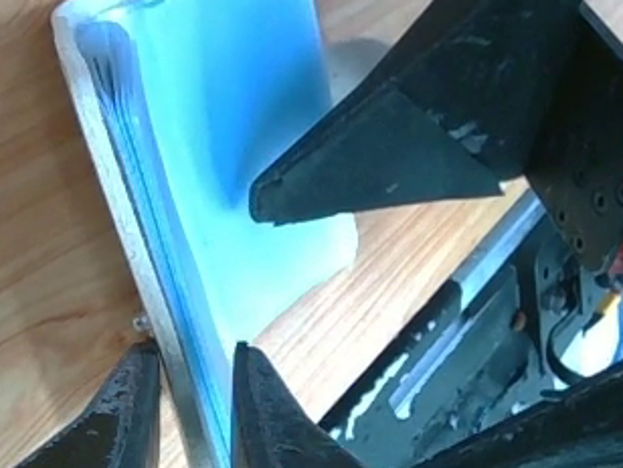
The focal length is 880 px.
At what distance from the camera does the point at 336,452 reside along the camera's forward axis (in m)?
0.098

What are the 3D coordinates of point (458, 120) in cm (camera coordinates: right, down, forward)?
(3.5, -2.8, 22.0)

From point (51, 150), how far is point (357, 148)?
73 millimetres

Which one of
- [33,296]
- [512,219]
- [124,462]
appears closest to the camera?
[124,462]

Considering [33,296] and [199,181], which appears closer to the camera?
[33,296]

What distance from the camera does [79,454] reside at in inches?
3.62

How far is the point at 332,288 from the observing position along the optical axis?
11.18 inches

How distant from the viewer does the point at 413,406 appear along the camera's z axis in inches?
13.38

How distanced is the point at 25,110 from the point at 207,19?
0.050 metres

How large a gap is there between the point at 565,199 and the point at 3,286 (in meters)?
0.140

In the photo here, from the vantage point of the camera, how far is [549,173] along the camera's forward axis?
235 mm

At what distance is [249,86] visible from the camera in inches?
8.49

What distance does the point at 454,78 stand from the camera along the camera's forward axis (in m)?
0.209

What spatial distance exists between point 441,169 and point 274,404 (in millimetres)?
129

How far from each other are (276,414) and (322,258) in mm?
151

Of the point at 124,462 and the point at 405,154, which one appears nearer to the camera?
the point at 124,462

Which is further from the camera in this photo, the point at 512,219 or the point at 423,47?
the point at 512,219

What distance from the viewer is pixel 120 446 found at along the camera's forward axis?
0.095 meters

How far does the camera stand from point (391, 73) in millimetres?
204

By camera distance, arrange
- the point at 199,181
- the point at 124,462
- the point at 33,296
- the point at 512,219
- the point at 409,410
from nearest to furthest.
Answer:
the point at 124,462 < the point at 33,296 < the point at 199,181 < the point at 409,410 < the point at 512,219

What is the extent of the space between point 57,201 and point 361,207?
0.265 feet

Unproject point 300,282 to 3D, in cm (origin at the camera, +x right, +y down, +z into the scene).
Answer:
(-0.4, 1.4, 25.2)

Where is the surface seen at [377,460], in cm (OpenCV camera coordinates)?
(2.3, 8.3, 32.3)
